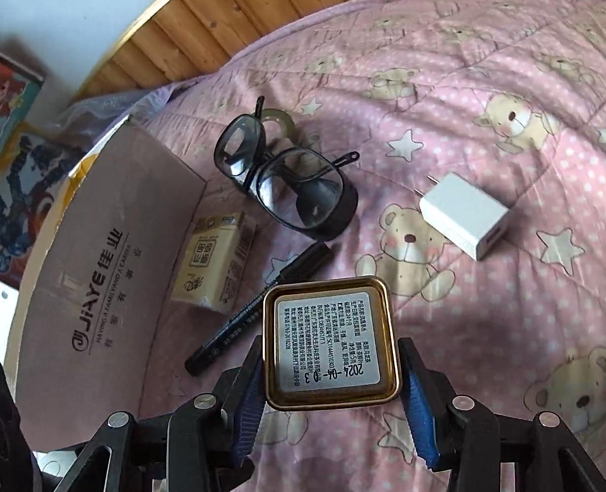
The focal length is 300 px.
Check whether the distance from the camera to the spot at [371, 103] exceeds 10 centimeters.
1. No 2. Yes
2
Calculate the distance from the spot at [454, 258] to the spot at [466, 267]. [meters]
0.009 meters
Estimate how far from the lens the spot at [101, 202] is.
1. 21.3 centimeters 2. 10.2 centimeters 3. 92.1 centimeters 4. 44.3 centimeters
1
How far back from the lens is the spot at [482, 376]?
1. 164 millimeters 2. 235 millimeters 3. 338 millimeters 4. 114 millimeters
4
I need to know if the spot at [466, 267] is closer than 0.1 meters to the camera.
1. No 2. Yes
1
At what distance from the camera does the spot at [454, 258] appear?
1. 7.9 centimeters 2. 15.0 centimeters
2
